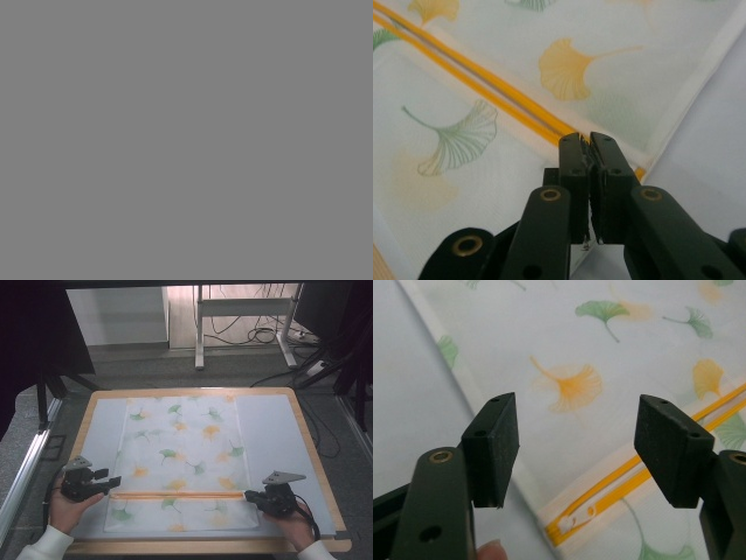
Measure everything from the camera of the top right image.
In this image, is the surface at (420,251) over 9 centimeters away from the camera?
yes
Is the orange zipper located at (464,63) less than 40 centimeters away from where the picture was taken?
yes
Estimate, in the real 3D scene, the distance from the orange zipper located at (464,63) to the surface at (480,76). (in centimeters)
2.1 centimeters
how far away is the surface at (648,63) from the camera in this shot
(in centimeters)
14.9 centimeters
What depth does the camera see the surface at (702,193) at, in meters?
0.111 meters
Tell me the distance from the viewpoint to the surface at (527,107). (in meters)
0.152 meters
